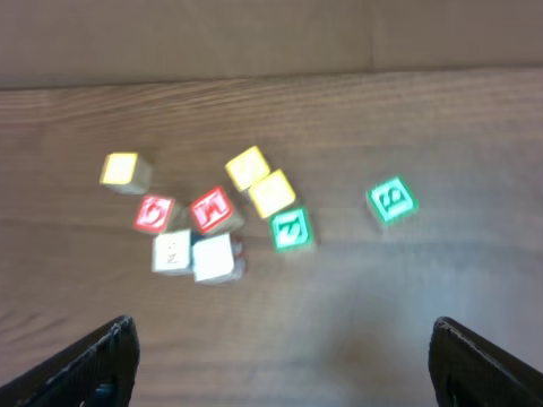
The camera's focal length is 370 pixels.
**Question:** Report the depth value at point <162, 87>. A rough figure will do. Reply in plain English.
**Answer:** Depth: 0.41m.

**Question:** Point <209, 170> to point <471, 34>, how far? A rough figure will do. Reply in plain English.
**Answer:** That's roughly 0.25m.

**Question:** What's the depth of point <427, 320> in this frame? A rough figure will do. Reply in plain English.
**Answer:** Depth: 0.26m.

